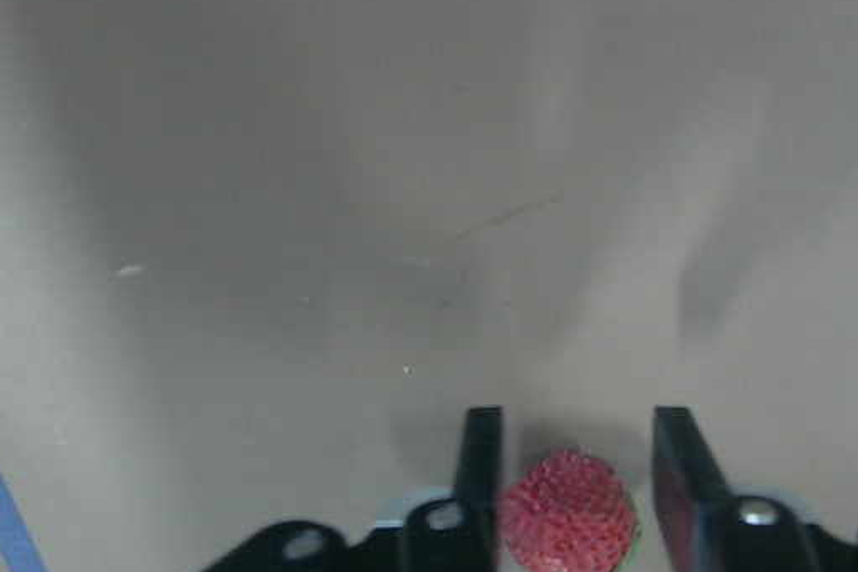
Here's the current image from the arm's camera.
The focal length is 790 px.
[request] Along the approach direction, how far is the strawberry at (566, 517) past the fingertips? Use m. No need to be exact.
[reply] 0.01 m
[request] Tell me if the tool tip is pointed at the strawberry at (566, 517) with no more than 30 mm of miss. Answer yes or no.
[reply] yes
